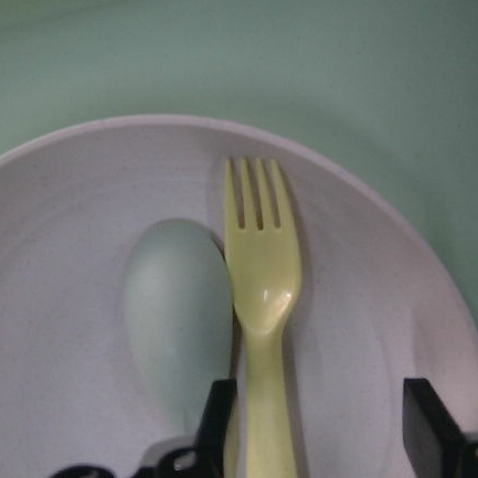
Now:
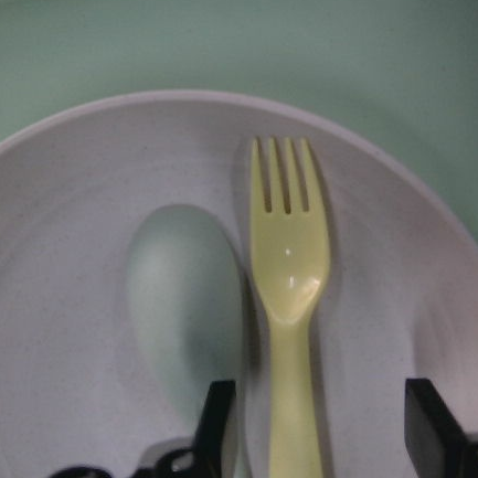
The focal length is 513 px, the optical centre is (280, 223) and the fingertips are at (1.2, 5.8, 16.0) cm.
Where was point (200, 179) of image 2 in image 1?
[177, 196]
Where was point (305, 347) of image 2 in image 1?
[278, 356]
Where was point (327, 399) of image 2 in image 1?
[301, 406]
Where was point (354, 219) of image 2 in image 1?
[324, 233]
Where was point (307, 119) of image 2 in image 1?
[275, 142]
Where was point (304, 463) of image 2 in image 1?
[279, 467]
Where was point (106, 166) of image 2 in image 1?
[87, 185]
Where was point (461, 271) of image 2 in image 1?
[426, 281]
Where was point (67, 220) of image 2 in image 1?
[52, 236]
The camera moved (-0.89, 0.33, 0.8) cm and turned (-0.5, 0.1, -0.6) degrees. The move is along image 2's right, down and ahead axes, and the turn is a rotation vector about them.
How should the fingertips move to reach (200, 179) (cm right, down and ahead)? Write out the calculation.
In image 1: (177, 196)
Lens distortion: small
With the camera's turn undone = (177, 196) rotated by (0.5, -0.1, 0.6) degrees = (176, 190)
Disparity in x = 176 − 200 = -24 px
Pixels from centre = 176 − 280 = -104 px
Depth = (focal length × move right − pixels from centre × move ahead) / disparity = (513 × (-0.89) − (-104) × 0.8) / (-24) = (-456.57 − (-83.2)) / (-24) = -373.37 / (-24) = 15.6 cm
Right of the camera = (x − centre x) × depth / focal length = (200 − 280) × 15.6 / 513 = -2.4 cm
Down from the camera = (y − centre y) × depth / focal length = (179 − 223) × 15.6 / 513 = -1.3 cm
From the fingertips = (right, down, depth) − fingertips = (-2.4, -1.3, 15.6) − (1.2, 5.8, 16.0) = (-3.6, -7.1, -0.4) cm
Would closing now pinch that exact spot? no
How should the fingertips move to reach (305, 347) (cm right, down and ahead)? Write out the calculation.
In image 1: (278, 356)
Lens distortion: small
With the camera's turn undone = (278, 356) rotated by (0.5, -0.1, 0.6) degrees = (276, 351)
Disparity in x = 276 − 305 = -29 px
Pixels from centre = 276 − 280 = -4 px
Depth = (focal length × move right − pixels from centre × move ahead) / disparity = (513 × (-0.89) − (-4) × 0.8) / (-29) = (-456.57 − (-3.2)) / (-29) = -453.37 / (-29) = 15.6 cm
Right of the camera = (x − centre x) × depth / focal length = (305 − 280) × 15.6 / 513 = 0.8 cm
Down from the camera = (y − centre y) × depth / focal length = (347 − 223) × 15.6 / 513 = 3.8 cm
From the fingertips = (right, down, depth) − fingertips = (0.8, 3.8, 15.6) − (1.2, 5.8, 16.0) = (-0.4, -2.0, -0.4) cm
Would closing now pinch that exact spot? no
